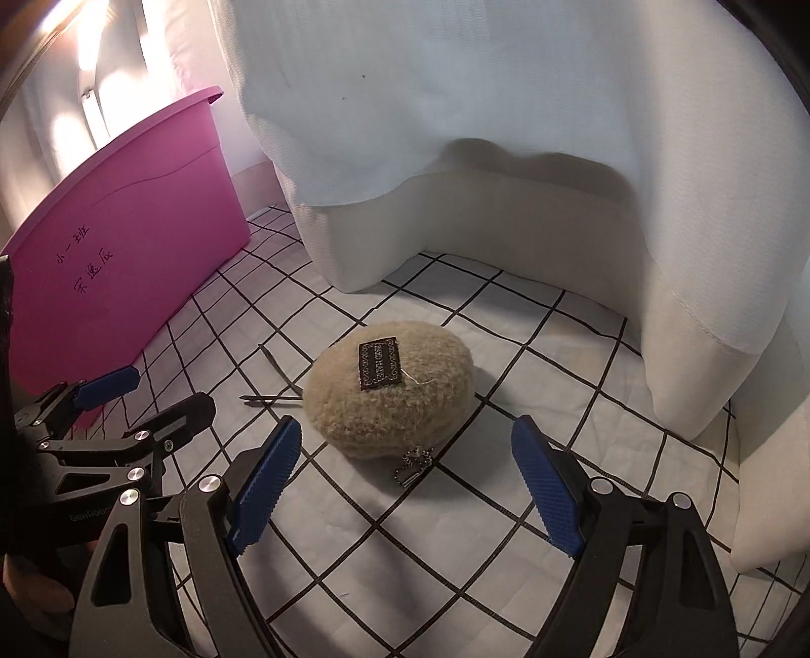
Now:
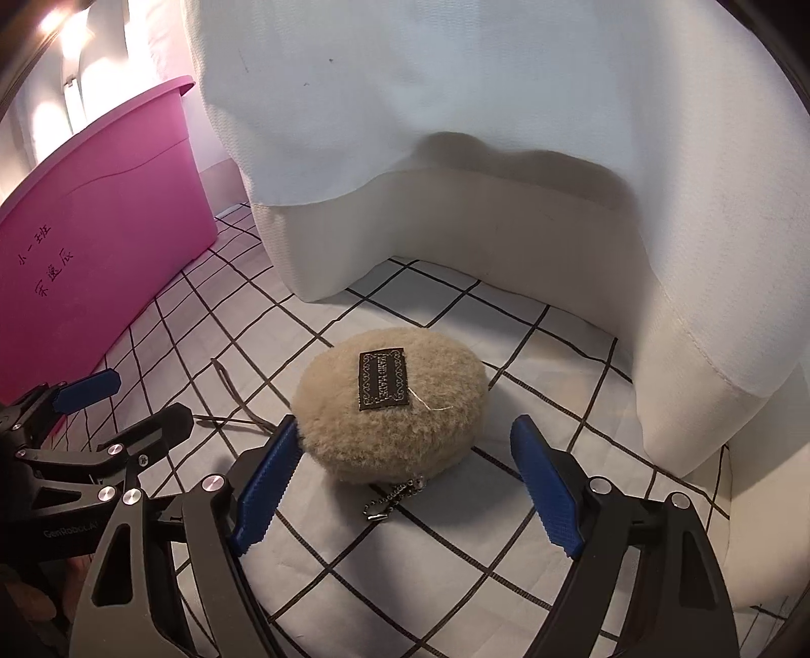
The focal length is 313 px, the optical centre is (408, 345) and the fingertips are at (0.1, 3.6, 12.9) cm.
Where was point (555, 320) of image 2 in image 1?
[570, 303]
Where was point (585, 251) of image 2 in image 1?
[593, 240]
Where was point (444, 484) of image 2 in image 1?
[470, 439]
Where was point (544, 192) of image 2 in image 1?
[555, 189]
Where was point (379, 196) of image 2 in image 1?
[411, 197]
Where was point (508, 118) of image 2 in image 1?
[520, 124]
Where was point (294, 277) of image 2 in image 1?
[335, 271]
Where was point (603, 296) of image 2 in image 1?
[612, 280]
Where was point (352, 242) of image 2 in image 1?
[387, 237]
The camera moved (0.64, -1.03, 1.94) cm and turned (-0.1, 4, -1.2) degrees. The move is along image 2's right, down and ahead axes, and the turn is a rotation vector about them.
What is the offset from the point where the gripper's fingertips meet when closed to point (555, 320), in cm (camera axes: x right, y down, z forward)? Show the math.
Match in image 1: (570, 303)
Lens distortion: too large to triangulate
Depth by eye ≈ 15.9 cm
Right of the camera ≈ 8.1 cm
Down from the camera ≈ -1.4 cm
From the fingertips = (right, down, depth) - fingertips = (8.1, -1.4, 15.9) - (0.1, 3.6, 12.9) = (8.0, -5.0, 3.0) cm
Between the fingers? no
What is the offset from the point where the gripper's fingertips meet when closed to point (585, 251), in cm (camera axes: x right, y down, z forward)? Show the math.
Match in image 1: (593, 240)
Lens distortion: too large to triangulate
Depth by eye ≈ 13.7 cm
Right of the camera ≈ 9.1 cm
Down from the camera ≈ -4.8 cm
From the fingertips = (right, down, depth) - fingertips = (9.1, -4.8, 13.7) - (0.1, 3.6, 12.9) = (9.0, -8.4, 0.8) cm
Between the fingers? no
